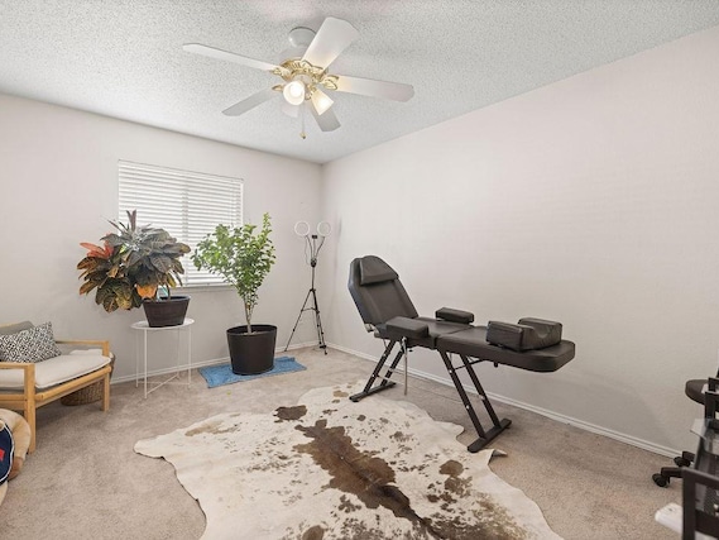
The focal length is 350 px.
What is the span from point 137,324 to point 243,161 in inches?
87.8

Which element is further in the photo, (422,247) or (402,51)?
(422,247)

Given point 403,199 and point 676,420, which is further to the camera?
point 403,199

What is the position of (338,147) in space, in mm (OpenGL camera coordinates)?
(-268, 1506, -4342)

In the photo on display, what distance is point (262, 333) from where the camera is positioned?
12.4 ft

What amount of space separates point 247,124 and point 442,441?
334 cm

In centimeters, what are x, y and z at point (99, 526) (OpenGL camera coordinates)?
(-118, -116, -158)

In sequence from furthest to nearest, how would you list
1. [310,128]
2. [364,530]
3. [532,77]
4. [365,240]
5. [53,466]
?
[365,240] → [310,128] → [532,77] → [53,466] → [364,530]

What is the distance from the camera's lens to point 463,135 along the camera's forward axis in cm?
341

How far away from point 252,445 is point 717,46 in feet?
12.2

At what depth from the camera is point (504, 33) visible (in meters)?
2.17

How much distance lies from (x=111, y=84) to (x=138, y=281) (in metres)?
1.58

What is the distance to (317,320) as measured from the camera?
4948 mm

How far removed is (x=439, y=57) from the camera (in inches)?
95.1

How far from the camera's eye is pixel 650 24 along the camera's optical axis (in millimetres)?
2114

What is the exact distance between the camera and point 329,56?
1899 millimetres

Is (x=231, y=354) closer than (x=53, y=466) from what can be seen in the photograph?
No

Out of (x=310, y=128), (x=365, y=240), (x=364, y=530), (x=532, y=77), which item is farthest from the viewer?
(x=365, y=240)

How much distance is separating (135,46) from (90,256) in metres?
1.73

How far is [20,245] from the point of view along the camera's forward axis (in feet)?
9.82

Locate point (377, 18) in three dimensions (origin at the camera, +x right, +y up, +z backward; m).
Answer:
(0.10, 1.43, -2.02)

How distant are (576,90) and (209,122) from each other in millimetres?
3231

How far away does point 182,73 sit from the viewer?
8.47ft
